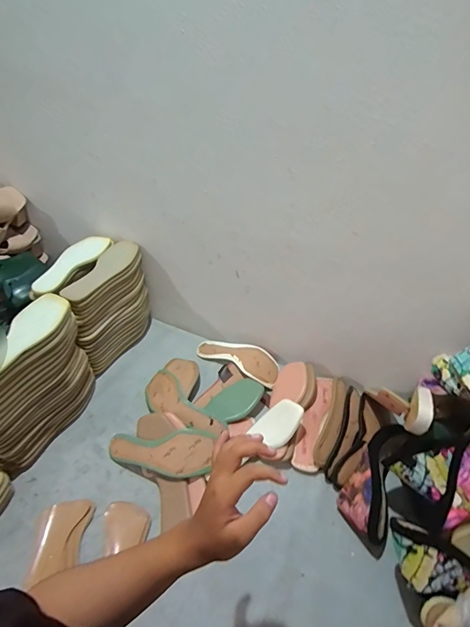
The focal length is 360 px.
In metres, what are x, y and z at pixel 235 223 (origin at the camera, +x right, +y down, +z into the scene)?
(0.001, -0.190, 0.761)

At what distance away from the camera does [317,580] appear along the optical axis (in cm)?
57.7

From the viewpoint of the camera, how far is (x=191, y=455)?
0.672m

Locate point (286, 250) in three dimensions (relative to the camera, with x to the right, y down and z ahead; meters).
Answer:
(0.106, -0.129, 0.734)

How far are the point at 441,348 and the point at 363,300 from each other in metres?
0.184

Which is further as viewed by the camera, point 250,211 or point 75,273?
point 75,273

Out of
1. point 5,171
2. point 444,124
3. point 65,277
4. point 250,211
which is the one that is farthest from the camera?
point 5,171

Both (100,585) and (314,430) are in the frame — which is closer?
(100,585)

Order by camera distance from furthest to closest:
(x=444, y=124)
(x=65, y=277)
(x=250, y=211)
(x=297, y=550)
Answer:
(x=65, y=277) → (x=250, y=211) → (x=297, y=550) → (x=444, y=124)

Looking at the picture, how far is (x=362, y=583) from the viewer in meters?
0.576

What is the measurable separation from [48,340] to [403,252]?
25.77 inches

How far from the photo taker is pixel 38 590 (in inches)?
14.86

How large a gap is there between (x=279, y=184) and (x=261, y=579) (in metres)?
0.674

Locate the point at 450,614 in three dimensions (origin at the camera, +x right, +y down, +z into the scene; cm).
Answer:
(28.7, 40.2, 47.8)

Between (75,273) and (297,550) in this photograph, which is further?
(75,273)

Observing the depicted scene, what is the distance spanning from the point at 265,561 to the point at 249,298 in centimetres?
51.9

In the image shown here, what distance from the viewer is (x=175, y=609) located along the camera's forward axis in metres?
0.541

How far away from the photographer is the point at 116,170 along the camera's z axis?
95.5 centimetres

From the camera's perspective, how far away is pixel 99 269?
83.0cm

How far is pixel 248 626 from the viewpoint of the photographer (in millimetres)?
530

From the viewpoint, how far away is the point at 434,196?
1.894ft

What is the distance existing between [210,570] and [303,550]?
15.7cm

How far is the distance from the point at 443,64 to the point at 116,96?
65.3cm
